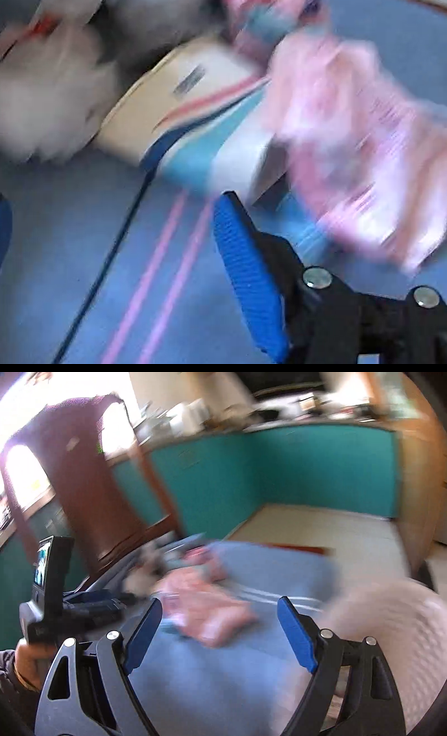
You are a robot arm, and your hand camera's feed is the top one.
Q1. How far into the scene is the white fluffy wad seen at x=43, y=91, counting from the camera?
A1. around 17.1 cm

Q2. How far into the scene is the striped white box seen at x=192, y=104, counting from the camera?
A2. around 18.4 cm

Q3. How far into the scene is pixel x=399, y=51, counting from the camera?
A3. around 27.3 cm

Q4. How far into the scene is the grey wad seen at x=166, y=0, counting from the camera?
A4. around 20.8 cm

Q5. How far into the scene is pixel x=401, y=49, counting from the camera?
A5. around 27.4 cm

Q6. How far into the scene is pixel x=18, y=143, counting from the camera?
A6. around 17.5 cm

